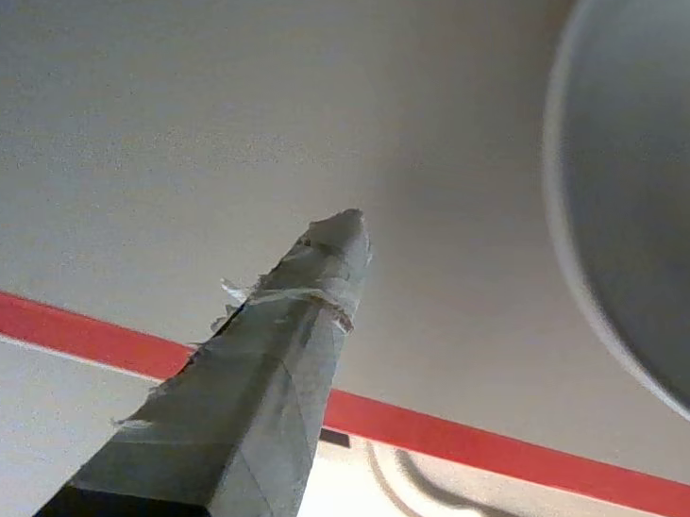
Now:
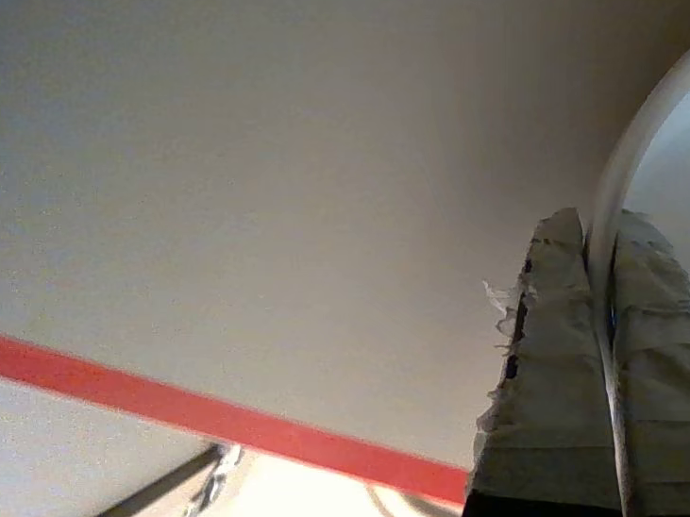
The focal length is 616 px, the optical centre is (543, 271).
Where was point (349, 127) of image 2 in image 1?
[356, 75]
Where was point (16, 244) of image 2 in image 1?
[11, 193]
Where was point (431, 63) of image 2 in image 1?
[439, 10]
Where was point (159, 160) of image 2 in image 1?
[159, 107]
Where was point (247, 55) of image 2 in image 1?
[251, 1]
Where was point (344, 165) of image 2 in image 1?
[350, 113]
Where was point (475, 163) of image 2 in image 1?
[485, 112]
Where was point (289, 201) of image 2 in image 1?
[294, 149]
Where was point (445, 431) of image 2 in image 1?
[458, 388]
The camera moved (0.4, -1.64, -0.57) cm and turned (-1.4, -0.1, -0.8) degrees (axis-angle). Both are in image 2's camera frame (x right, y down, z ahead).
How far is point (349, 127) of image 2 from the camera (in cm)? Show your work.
Same point in image 1: (356, 75)
Lens distortion: small
Without the rotation = (356, 75) rotated by (1.4, 0.1, 0.8) degrees = (359, 56)
Disparity in y = 56 - 127 = -71 px
Pixels from centre = 56 - 271 = -215 px
Depth = (focal length * move down - pixels from centre * move ahead) / disparity = (616 * (-1.64) - (-215) * (-0.57)) / (-71) = (-1010.24 - 122.55) / (-71) = -1132.79 / (-71) = 16.0 cm
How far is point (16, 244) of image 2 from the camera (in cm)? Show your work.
Same point in image 1: (11, 193)
Lens distortion: small
Without the rotation = (11, 193) rotated by (1.4, 0.1, 0.8) degrees = (12, 170)
Disparity in y = 170 - 244 = -74 px
Pixels from centre = 170 - 271 = -101 px
Depth = (focal length * move down - pixels from centre * move ahead) / disparity = (616 * (-1.64) - (-101) * (-0.57)) / (-74) = (-1010.24 - 57.57) / (-74) = -1067.81 / (-74) = 14.4 cm
